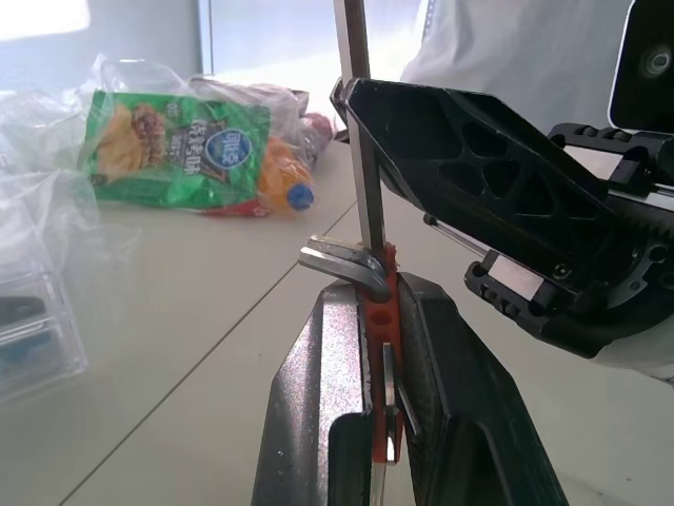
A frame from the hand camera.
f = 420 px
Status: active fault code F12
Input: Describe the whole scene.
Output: Two dark metal jaws come up from the bottom of the view, holding an orange-red piece with metal parts, and a black robotic gripper reaches in from the right to hold a flat metal bar. Behind them is a pale surface with a thin dark seam. On the left are a green food packet, some orange and red packaging, clear plastic bags and a clear plastic box.
Input: distance from the holder at pixel (390, 283) to the spot at pixel (560, 247), in cm? Round it.
Output: 4
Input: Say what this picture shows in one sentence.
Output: A dark gripper holds a small orange-red piece with metal parts, while another black robotic gripper grips a metal bar above it and packaged items lie on a pale surface behind.
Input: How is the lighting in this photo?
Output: Bright, with washed-out areas at the top.
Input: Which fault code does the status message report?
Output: The status message reports fault code F12.
